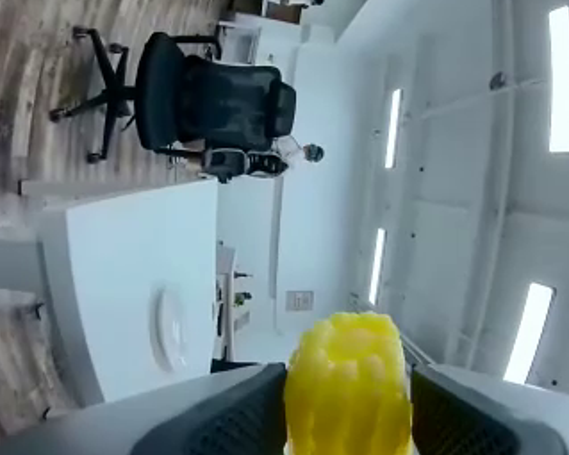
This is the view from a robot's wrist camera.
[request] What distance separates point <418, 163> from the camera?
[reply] 3.87 meters
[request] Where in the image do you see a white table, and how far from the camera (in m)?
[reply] <120, 281>, 0.26 meters
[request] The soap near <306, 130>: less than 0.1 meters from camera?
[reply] Can't see any soap
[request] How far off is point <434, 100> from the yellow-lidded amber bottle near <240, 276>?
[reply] No yellow-lidded amber bottle in this image
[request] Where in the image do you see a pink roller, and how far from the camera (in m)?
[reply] No pink roller in this image
